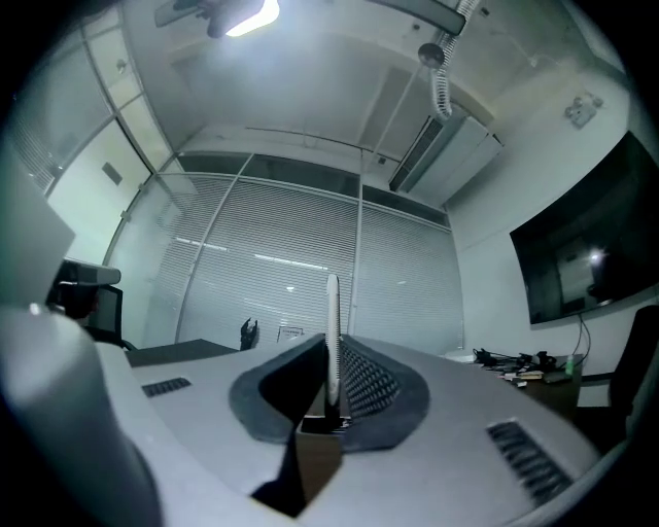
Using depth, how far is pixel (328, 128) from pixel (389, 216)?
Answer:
1.48 meters or so.
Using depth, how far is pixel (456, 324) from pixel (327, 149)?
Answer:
2.50 meters or so.
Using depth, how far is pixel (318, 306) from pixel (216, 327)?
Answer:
0.75 meters or so.
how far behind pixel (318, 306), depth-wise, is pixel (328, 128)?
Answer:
Roughly 0.63 meters.
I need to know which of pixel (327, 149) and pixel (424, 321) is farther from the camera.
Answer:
It would be pixel (327, 149).
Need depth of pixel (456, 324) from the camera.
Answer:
Depth: 1.25 meters.
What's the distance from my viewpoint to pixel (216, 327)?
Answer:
The camera is 0.88 meters from pixel (216, 327).
